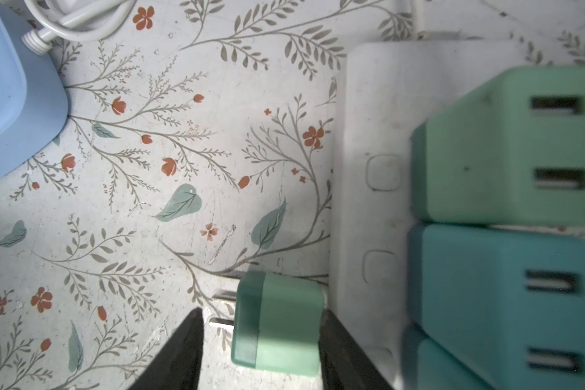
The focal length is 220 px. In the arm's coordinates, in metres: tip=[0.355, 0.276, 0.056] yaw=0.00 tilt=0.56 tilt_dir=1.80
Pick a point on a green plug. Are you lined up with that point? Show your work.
Green plug: pixel (278, 302)
Going straight down, the gripper lands at: (264, 302)
Error right in the picture ≈ 0.007 m
Error up in the picture ≈ 0.001 m
Picture right, in the arm's axes = (cos(yaw), sin(yaw)) = (cos(0.00), sin(0.00)) = (1.000, 0.000)
Picture up, in the arm's axes = (-sin(yaw), cos(yaw)) = (0.000, 1.000)
Move = error right × picture right + error up × picture up = 0.007 × (1.000, 0.000) + 0.001 × (0.000, 1.000) = (0.007, 0.001) m
Goal = tip + move = (0.355, 0.276) + (0.007, 0.001) = (0.362, 0.277) m
Length of the move = √(0.007² + 0.001²) = 0.007 m
Lined up (within 0.02 m)? 0.007 < 0.02, so yes
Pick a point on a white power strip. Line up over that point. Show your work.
White power strip: pixel (398, 80)
Going straight down, the gripper lands at: (264, 302)
Error right in the picture ≈ 0.065 m
Error up in the picture ≈ 0.102 m
Picture right, in the arm's axes = (cos(yaw), sin(yaw)) = (cos(0.00), sin(0.00)) = (1.000, 0.000)
Picture up, in the arm's axes = (-sin(yaw), cos(yaw)) = (0.000, 1.000)
Move = error right × picture right + error up × picture up = 0.065 × (1.000, 0.000) + 0.102 × (0.000, 1.000) = (0.065, 0.102) m
Goal = tip + move = (0.355, 0.276) + (0.065, 0.102) = (0.420, 0.378) m
Length of the move = √(0.065² + 0.102²) = 0.121 m
Already lined up (within 0.02 m)? 0.121 ≥ 0.02, so no
